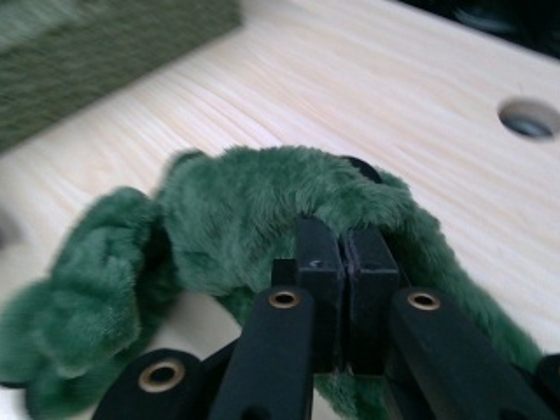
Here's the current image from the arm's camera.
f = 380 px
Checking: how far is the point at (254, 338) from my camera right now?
0.06 m from the camera.
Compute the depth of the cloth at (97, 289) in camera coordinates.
The cloth at (97, 289) sits about 0.17 m away.
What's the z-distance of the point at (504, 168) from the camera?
The camera is 0.27 m from the point at (504, 168).
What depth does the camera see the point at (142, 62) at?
Around 0.36 m.
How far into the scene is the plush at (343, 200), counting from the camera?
Maybe 0.10 m.
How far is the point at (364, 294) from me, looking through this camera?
About 0.08 m.
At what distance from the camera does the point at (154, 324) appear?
I'd estimate 0.22 m.
